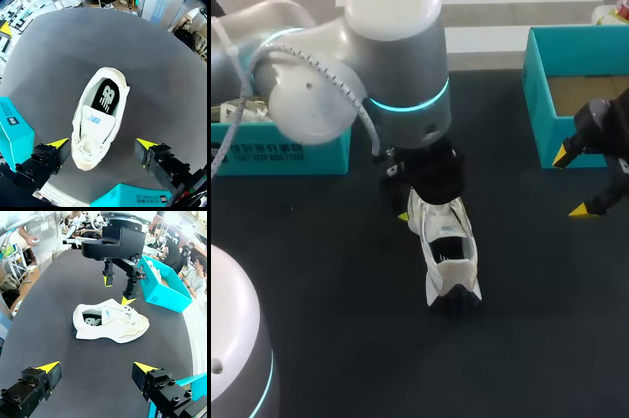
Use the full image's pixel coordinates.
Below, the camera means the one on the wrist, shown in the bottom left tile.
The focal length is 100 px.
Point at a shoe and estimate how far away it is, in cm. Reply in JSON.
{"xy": [109, 322], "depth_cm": 28.5}
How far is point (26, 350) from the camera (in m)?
0.307
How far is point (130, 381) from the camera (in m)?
0.301
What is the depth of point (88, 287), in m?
0.479
